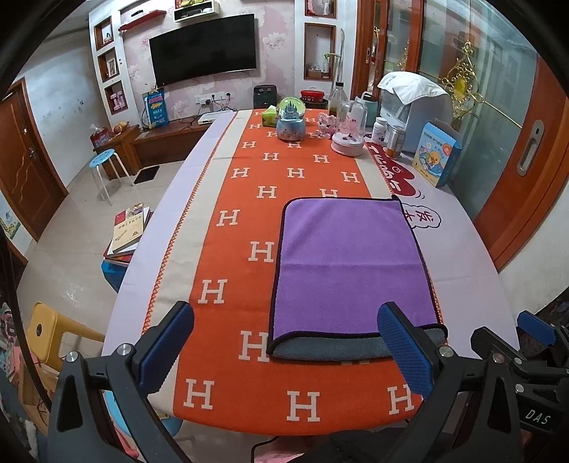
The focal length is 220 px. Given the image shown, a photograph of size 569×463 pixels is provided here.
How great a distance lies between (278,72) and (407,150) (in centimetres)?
176.4

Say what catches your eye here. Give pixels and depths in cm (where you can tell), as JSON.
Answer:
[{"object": "orange H-pattern tablecloth", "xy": [227, 249], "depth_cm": 41.1}, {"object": "blue box", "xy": [437, 153], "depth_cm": 50.0}, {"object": "snow globe", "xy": [291, 119], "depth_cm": 64.7}, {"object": "white appliance", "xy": [420, 106], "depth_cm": 51.5}, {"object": "purple towel", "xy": [351, 266], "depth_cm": 37.9}, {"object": "yellow stool", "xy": [50, 332]}]

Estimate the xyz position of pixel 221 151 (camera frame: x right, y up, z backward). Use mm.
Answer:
(-204, 297, -663)

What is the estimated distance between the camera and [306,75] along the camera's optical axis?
1.685 metres

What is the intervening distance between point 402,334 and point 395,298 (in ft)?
0.978

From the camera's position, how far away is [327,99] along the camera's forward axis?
1722 mm

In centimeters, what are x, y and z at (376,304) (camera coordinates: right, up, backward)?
(15.4, -10.5, -33.0)

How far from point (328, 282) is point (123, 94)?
289.4 cm

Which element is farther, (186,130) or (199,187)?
(186,130)

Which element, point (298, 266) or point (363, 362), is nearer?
point (363, 362)

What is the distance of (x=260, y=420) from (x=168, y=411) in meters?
0.140

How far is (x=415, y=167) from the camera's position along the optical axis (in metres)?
0.611

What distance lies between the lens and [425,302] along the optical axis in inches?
12.79

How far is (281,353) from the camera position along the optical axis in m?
0.275

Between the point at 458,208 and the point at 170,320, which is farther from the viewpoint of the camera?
the point at 458,208

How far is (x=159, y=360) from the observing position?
0.223ft

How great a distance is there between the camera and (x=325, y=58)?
1.552 meters

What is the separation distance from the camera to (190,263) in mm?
389
